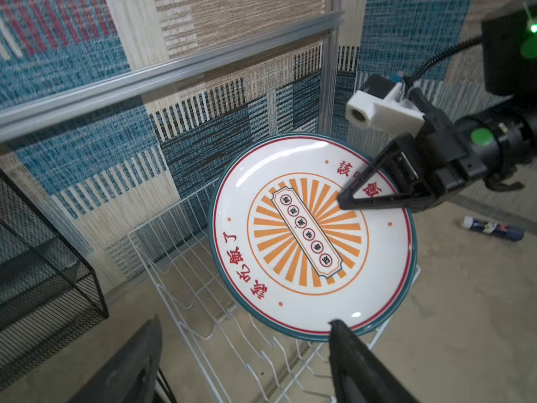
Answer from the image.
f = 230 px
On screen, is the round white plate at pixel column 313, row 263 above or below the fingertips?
above

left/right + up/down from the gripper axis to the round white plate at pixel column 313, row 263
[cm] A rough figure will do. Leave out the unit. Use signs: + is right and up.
7, -6

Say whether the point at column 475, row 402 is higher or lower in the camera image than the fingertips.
lower

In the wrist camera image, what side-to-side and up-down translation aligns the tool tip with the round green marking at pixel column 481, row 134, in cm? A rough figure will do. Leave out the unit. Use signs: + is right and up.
21, 5

